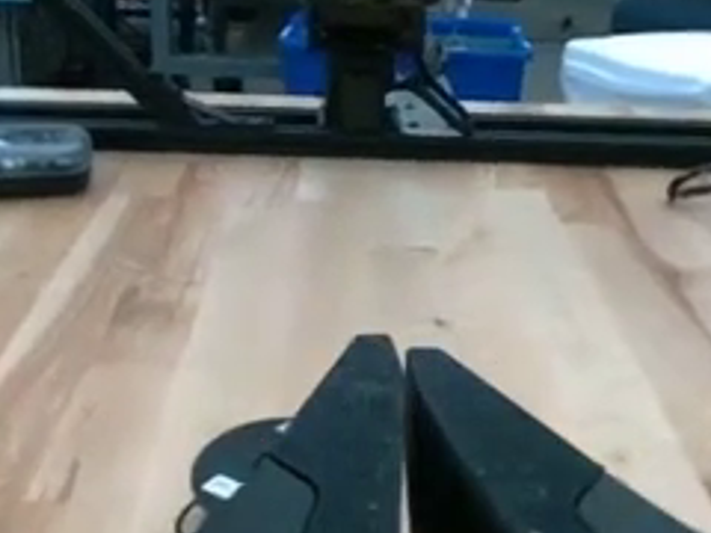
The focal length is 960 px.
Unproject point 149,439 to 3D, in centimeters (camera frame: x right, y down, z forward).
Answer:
(-8.6, 7.2, 40.0)

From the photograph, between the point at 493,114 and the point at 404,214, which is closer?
the point at 404,214

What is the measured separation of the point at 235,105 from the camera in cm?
85.0

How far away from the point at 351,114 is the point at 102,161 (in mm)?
195

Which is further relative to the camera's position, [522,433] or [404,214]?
[404,214]

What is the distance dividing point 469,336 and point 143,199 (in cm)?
26.7

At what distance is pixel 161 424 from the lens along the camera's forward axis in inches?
16.22

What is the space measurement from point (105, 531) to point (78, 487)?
0.029m

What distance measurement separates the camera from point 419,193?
2.231 ft

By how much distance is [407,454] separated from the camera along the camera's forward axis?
0.089 m

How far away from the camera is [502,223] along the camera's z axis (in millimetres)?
635

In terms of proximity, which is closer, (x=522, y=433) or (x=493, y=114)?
(x=522, y=433)

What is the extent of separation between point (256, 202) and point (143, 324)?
181 millimetres

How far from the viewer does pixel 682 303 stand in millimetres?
537

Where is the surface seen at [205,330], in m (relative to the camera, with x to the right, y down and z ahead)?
(-0.077, 0.032, 0.490)

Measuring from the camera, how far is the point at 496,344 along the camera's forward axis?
0.487 metres

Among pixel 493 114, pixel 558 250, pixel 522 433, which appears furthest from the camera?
pixel 493 114

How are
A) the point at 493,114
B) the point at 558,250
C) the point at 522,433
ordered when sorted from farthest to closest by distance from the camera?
the point at 493,114, the point at 558,250, the point at 522,433

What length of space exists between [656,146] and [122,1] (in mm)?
2260

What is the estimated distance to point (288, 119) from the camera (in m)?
0.786

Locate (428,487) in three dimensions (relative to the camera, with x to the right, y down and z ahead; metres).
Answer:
(0.007, 0.020, 0.090)

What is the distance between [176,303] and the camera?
512mm

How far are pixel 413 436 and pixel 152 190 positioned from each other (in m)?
0.593
